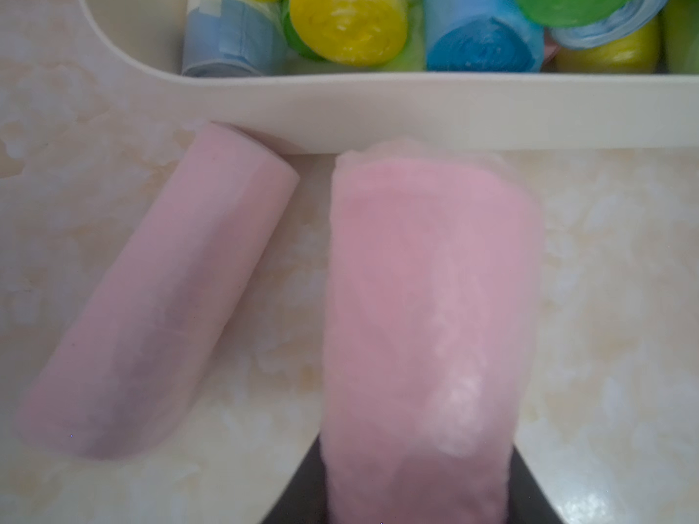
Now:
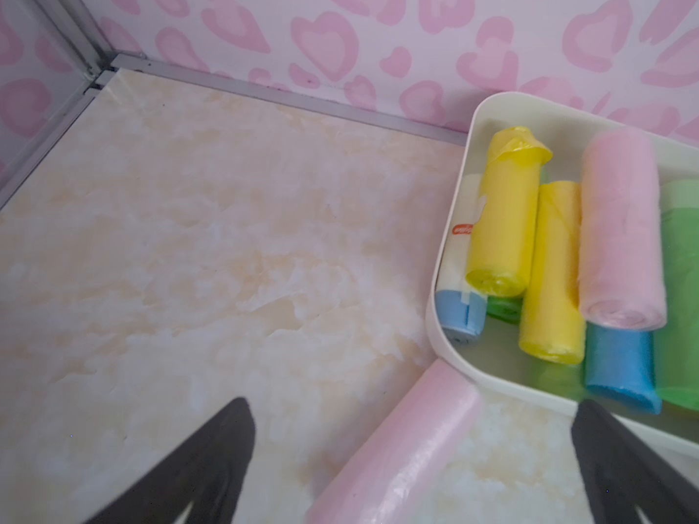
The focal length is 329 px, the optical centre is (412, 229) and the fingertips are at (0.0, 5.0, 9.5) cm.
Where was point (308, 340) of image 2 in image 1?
[40, 182]
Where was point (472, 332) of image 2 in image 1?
[232, 56]
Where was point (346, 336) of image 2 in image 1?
[99, 158]
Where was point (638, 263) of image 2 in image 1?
out of view
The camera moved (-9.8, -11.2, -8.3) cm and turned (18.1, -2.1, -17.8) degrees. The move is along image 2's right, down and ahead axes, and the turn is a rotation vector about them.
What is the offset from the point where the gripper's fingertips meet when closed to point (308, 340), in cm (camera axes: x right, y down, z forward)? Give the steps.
In image 1: (40, 182)
Lens distortion: small
Without the rotation = (40, 182) rotated by (-18.1, 2.1, 17.8) degrees = (96, 183)
Parallax in x = 96 - 308 = -212 px
Pixels from centre = 96 - 412 = -316 px
Depth = (focal length · move right - pixels from centre · move ahead) / parallax = (329 · (-9.8) - (-316) · (-8.3)) / (-212) = (-3224.2 - 2622.8) / (-212) = -5847 / (-212) = 27.6 cm
Right of the camera ≈ -8.7 cm
Down from the camera ≈ 8.7 cm
Offset = (right, down, depth) - fingertips = (-8.7, 8.7, 27.6) - (0.0, 5.0, 9.5) = (-8.7, 3.7, 18.1) cm
Is that point where the fingertips would close? no
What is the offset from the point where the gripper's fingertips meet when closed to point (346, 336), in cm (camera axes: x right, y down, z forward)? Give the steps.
In image 1: (99, 158)
Lens distortion: small
Without the rotation = (99, 158) rotated by (-18.1, 2.1, 17.8) degrees = (156, 180)
Parallax in x = 156 - 346 = -190 px
Pixels from centre = 156 - 412 = -256 px
Depth = (focal length · move right - pixels from centre · move ahead) / parallax = (329 · (-9.8) - (-256) · (-8.3)) / (-190) = (-3224.2 - 2124.8) / (-190) = -5349 / (-190) = 28.2 cm
Right of the camera ≈ -5.6 cm
Down from the camera ≈ 8.5 cm
Offset = (right, down, depth) - fingertips = (-5.6, 8.5, 28.2) - (0.0, 5.0, 9.5) = (-5.6, 3.5, 18.7) cm
Is that point where the fingertips would close? no
